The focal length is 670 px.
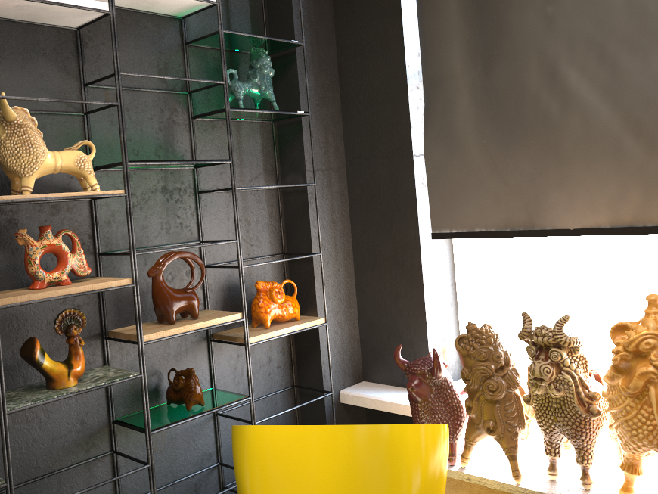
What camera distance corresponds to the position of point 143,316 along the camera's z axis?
283 centimetres

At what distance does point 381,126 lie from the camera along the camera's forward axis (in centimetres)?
329

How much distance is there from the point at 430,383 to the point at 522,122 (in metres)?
1.15

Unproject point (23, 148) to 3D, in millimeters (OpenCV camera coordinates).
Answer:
(-1027, -332, 2253)

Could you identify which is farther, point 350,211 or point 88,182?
point 350,211

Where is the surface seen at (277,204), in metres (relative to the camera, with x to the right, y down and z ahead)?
(-0.26, -0.22, 3.38)

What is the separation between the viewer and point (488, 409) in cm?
230

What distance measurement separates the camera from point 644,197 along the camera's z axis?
8.16 ft

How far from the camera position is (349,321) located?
3.50 m

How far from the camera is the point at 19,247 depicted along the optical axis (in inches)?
97.0

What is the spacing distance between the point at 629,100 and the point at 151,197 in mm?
1954

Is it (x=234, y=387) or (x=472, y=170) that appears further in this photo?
(x=234, y=387)

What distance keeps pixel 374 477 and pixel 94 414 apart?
1.31 metres

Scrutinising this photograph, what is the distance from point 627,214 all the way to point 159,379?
6.60ft

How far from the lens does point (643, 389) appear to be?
6.22 feet

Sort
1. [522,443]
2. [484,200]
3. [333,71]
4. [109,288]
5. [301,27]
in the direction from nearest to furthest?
[109,288] < [522,443] < [484,200] < [301,27] < [333,71]

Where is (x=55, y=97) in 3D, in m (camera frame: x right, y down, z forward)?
(-1.05, -0.58, 2.56)

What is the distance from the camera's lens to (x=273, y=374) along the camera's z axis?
335cm

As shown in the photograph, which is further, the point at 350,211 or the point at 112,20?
the point at 350,211

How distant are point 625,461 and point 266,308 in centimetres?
160

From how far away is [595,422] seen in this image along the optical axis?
7.03 feet

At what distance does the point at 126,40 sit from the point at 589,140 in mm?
1929

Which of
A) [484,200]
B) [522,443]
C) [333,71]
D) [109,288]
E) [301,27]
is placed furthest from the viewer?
[333,71]
